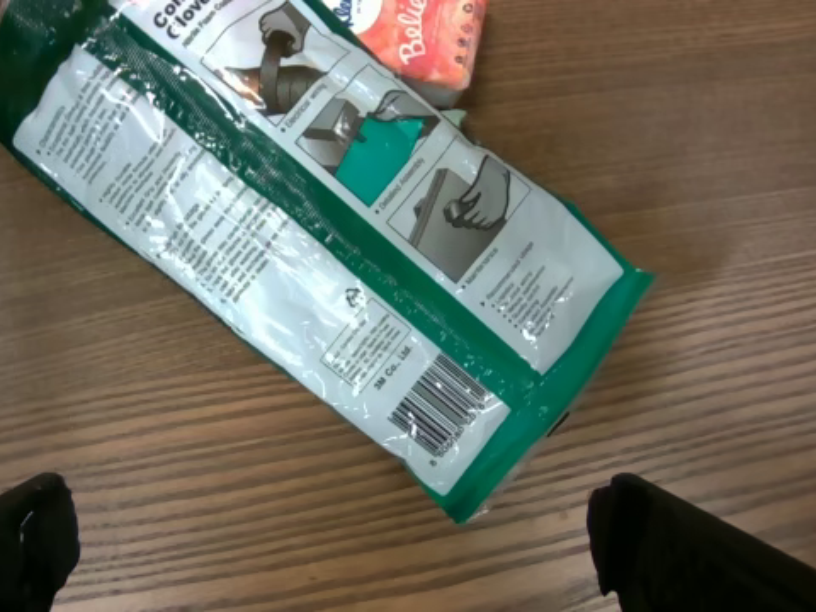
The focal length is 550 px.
How far ahead along the tool axis is the package seen at x=429, y=289 from the TCP, in m? A rough figure will do. Number only.
Answer: 0.13
Estimate the left/right move needed to align the gripper with the barcode seen at x=444, y=402. (in m) A rough figure will do.
Answer: 0.04 right
Follow the gripper's pointing line: does it get within 0.02 m of the package seen at x=429, y=289? Answer yes or no.
Answer: no
How much more must the gripper move forward for its fingers to be level with the barcode seen at x=444, y=402, in m? A rough figure will do. Number only.
Answer: 0.12
